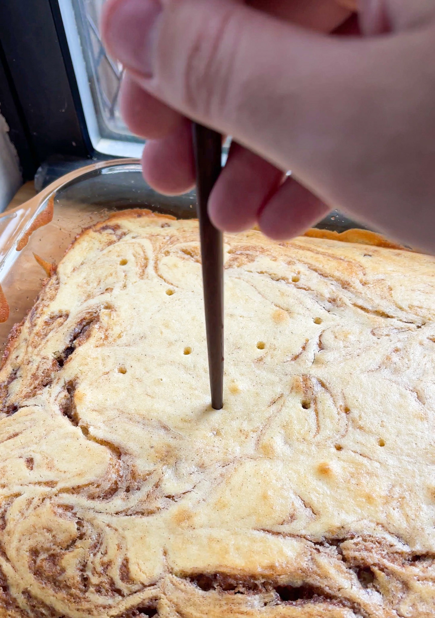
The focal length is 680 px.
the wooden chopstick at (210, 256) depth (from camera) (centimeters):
25.1
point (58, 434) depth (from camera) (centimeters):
32.2
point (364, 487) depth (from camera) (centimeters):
29.9
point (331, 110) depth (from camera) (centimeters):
18.6
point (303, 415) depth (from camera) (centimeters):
32.4
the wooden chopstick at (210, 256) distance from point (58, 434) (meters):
0.129
